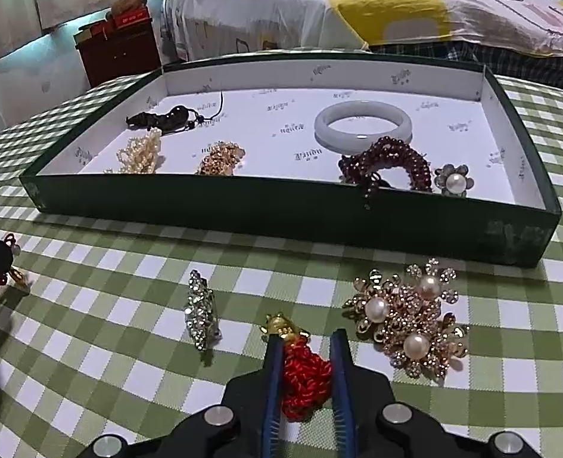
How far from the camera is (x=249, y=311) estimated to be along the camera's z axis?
0.482 feet

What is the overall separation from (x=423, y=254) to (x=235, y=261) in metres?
0.087

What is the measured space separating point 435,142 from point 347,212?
0.120 metres

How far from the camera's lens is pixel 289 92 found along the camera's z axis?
0.320 metres

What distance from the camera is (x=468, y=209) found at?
0.130 metres

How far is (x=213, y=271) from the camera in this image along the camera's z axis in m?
0.167

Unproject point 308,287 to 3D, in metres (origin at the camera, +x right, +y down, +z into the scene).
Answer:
(0.011, 0.025, 0.152)

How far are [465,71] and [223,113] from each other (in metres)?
0.214

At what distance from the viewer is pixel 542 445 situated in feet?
0.274

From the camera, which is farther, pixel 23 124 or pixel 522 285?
pixel 23 124

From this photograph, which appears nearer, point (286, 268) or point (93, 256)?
point (286, 268)

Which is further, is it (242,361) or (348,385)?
(242,361)

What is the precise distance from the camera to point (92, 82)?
70.47 inches

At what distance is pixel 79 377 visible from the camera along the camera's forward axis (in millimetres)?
131

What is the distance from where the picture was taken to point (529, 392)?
0.100 m

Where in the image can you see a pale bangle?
(363,124)

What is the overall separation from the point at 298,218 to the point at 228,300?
0.155 feet

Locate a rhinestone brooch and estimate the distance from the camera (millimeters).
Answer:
(201,312), 138 millimeters

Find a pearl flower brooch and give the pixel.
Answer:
[407, 318]

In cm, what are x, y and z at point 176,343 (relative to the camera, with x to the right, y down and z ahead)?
(-4.4, 4.6, 14.0)

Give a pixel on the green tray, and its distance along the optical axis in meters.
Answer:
[294, 213], 0.162 meters
